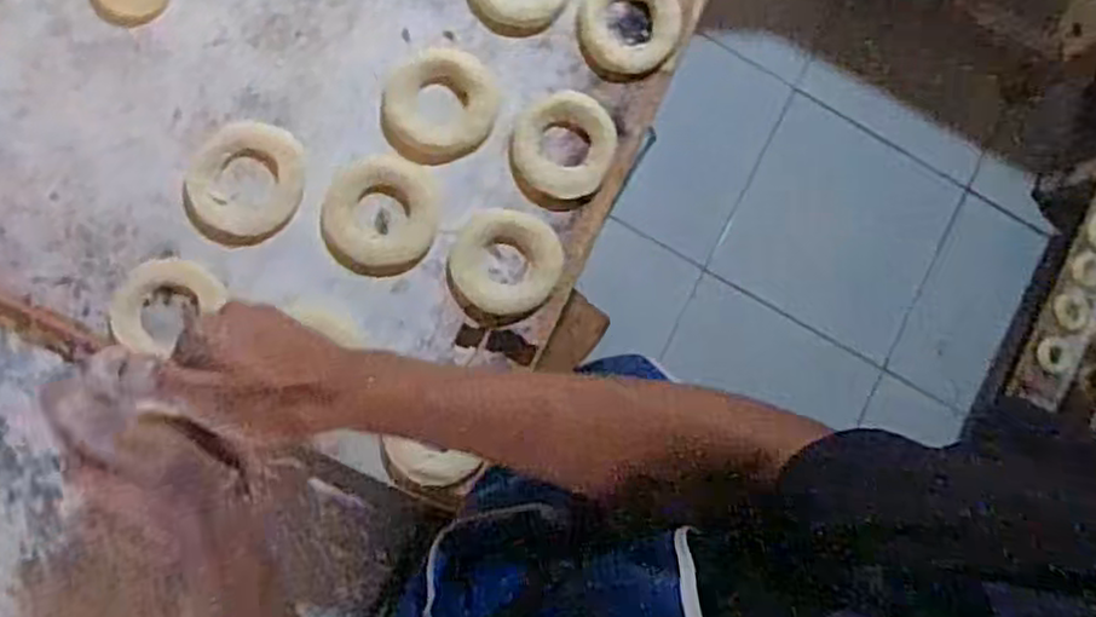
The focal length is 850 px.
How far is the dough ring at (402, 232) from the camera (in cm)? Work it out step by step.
Endpoints: (381, 155), (381, 277)
Physical span ≈ 8.1 cm
Span in the image = 277 - 155 = 122 px
Distance from the camera = focal length · physical span / span in the image = 850 · 8.1 / 122 = 56.4 cm
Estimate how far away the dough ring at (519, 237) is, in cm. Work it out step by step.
Endpoints: (446, 261), (564, 261)
Physical span ≈ 8.1 cm
Span in the image = 564 - 446 = 118 px
Distance from the camera = focal length · physical span / span in the image = 850 · 8.1 / 118 = 58.3 cm
